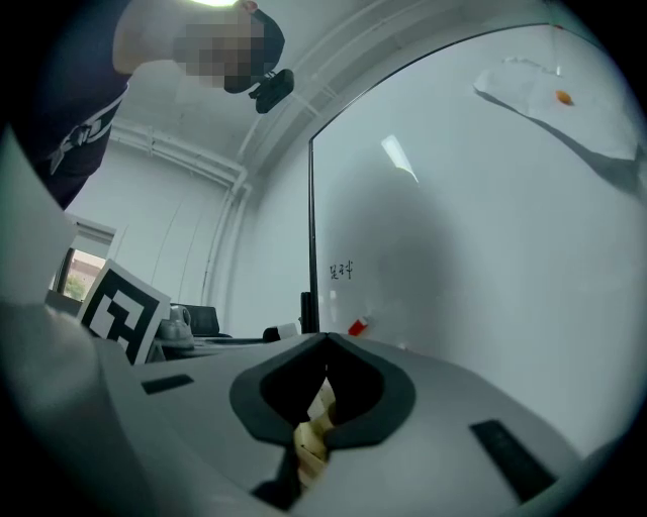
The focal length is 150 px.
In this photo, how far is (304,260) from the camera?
0.946 metres

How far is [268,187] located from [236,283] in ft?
4.794

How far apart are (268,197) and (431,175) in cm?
211.3

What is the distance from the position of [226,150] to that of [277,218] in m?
1.737

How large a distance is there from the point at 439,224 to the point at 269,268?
1.328m

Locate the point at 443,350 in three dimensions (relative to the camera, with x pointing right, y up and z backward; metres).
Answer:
(0.123, -0.097, -0.122)

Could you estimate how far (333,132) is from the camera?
1.312ft

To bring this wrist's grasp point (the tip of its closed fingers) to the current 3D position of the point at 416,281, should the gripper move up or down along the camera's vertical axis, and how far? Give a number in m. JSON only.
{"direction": "up", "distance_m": 0.026}

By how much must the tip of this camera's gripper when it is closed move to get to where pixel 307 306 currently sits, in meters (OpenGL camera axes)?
(-0.027, -0.038, -0.174)

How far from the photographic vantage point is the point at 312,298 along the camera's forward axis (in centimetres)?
28.3

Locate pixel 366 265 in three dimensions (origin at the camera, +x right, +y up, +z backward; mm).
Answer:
(60, -10, -220)

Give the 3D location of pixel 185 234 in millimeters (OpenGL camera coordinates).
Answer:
(-1569, 267, -1345)

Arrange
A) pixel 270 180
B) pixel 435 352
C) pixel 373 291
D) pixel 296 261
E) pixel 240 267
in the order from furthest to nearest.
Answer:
1. pixel 270 180
2. pixel 240 267
3. pixel 296 261
4. pixel 373 291
5. pixel 435 352

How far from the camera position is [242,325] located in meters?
1.486

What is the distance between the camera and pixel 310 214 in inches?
14.23

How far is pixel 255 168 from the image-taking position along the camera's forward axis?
84.60 inches

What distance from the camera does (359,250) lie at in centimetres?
23.5

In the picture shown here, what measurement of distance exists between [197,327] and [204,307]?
0.416 ft

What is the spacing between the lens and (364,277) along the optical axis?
0.218 m

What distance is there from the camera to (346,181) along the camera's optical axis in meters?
0.298

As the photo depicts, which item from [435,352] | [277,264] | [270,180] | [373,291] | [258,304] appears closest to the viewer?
[435,352]

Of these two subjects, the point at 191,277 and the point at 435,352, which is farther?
the point at 191,277

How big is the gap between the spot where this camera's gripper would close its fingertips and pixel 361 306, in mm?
119

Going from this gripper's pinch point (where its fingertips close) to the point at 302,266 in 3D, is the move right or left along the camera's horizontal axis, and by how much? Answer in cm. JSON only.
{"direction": "left", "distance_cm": 13.7}

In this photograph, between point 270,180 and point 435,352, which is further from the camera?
point 270,180

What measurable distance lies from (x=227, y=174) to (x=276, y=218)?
1.107 metres

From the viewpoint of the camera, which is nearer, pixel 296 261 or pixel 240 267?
pixel 296 261
